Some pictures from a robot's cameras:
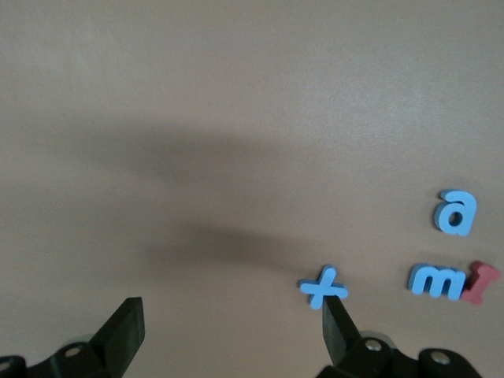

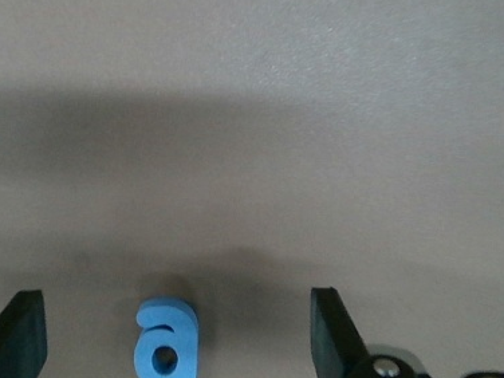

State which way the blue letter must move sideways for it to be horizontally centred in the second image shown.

right

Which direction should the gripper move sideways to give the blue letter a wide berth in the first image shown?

left

